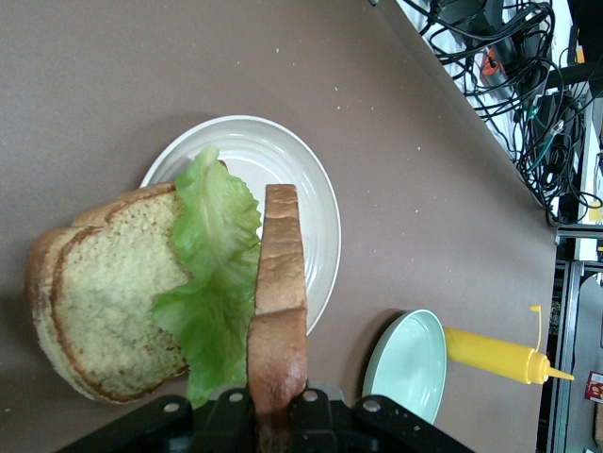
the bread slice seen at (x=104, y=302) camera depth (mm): 180
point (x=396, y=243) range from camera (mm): 473
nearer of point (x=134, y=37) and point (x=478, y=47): point (x=134, y=37)
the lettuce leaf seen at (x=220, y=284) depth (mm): 206
